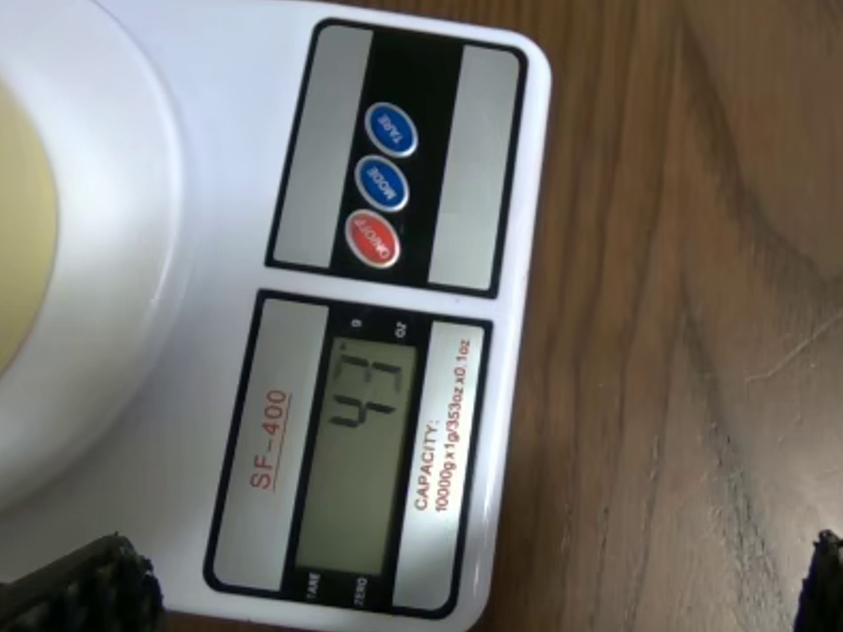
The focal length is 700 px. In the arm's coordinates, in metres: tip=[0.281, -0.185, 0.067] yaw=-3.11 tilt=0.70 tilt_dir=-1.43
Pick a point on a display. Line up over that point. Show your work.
Display: at (366, 393)
Where the gripper would land: (507, 555)
Offset right in the image: about -0.031 m
Offset up in the image: about 0.037 m
Image right, in the arm's axes = (cos(yaw), sin(yaw)) = (cos(-3.11), sin(-3.11)) = (-1.000, -0.032)
Image up, in the arm's axes = (-sin(yaw), cos(yaw)) = (0.032, -1.000)
Move = offset right * image right + offset up * image up = -0.031 * (-1.000, -0.032) + 0.037 * (0.032, -1.000) = (0.032, -0.036) m
New position = tip + move = (0.281, -0.185) + (0.032, -0.036) = (0.313, -0.221) m
Length of the move = sqrt(0.032^2 + (-0.036)^2) = 0.048 m
Lined up to begin with (within 0.02 m)? 0.048 >= 0.02, so no
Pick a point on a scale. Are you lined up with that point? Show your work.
Scale: at (244, 413)
Where the gripper would land: (507, 555)
Offset right in the image: about -0.058 m
Offset up in the image: about 0.032 m
Image right, in the arm's axes = (cos(yaw), sin(yaw)) = (cos(-3.11), sin(-3.11)) = (-1.000, -0.032)
Image up, in the arm's axes = (-sin(yaw), cos(yaw)) = (0.032, -1.000)
Move = offset right * image right + offset up * image up = -0.058 * (-1.000, -0.032) + 0.032 * (0.032, -1.000) = (0.059, -0.030) m
New position = tip + move = (0.281, -0.185) + (0.059, -0.030) = (0.340, -0.215) m
Length of the move = sqrt(0.059^2 + (-0.030)^2) = 0.066 m
Lined up (within 0.02 m)? 0.066 >= 0.02, so no
